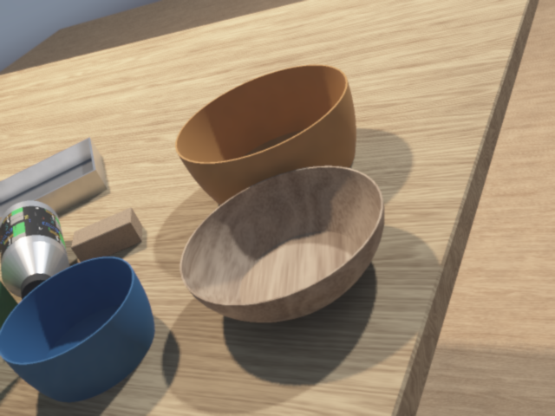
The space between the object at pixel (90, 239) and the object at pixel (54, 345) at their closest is 88 millimeters.
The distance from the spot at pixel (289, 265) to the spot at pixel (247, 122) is 242 millimeters.
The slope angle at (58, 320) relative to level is 78°.
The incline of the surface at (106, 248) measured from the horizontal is 90°.
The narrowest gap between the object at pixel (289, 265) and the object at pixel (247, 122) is 7 millimeters.
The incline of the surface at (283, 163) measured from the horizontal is 84°.
